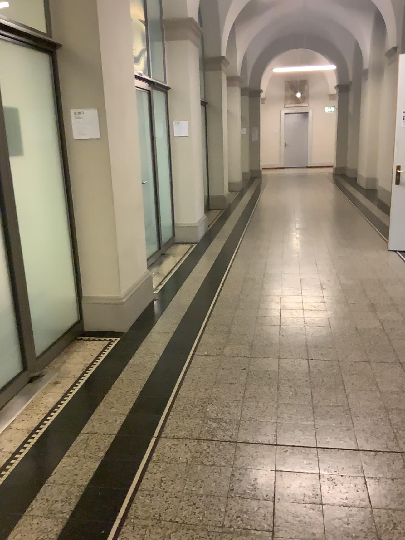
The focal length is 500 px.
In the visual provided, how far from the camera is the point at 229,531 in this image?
1.97 metres

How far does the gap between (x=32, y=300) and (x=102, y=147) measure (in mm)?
1281

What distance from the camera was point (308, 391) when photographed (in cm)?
300

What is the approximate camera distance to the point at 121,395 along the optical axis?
10.0 ft

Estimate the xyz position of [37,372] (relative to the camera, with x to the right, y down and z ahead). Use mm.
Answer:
(-1089, 676, 3303)

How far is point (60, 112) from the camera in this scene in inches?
145

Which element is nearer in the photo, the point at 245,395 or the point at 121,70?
the point at 245,395

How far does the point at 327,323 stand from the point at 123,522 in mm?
2467

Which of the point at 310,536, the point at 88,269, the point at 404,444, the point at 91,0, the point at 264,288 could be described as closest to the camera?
the point at 310,536

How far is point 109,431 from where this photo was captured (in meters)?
2.68

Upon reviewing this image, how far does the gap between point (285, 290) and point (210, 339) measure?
1.32 m

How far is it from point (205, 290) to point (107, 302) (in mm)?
1213

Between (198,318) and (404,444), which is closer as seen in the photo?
(404,444)

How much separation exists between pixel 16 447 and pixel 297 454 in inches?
55.7

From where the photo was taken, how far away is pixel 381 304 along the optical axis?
14.5ft

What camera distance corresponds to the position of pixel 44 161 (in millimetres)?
3475

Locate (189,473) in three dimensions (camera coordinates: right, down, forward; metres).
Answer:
(-0.06, 0.94, 2.32)

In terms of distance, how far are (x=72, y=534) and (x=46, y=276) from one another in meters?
1.96

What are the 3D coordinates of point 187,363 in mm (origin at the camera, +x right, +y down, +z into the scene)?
(-106, 643, 3441)

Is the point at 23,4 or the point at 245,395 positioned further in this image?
the point at 23,4

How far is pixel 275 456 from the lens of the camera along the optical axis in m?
2.41

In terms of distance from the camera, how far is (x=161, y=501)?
2150 mm

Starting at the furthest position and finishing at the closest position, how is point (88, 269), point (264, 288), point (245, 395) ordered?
point (264, 288) → point (88, 269) → point (245, 395)
